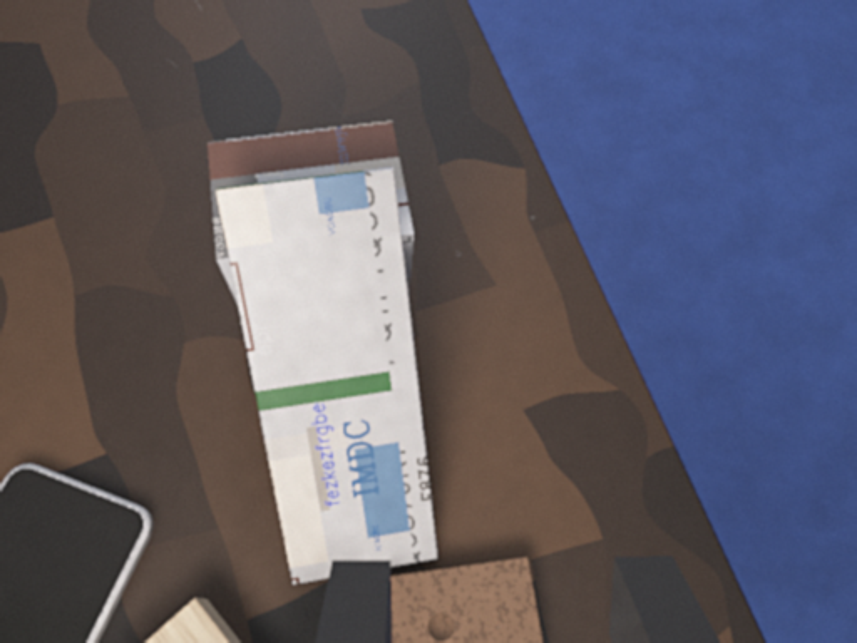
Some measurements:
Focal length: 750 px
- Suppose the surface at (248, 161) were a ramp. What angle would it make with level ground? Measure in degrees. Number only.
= 0
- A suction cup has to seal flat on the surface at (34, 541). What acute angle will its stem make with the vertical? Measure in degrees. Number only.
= 0
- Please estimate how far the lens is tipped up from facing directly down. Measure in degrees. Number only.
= 22
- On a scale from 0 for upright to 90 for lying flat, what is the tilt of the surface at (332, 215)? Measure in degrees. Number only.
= 48
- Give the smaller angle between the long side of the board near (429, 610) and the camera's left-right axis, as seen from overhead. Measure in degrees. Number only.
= 8
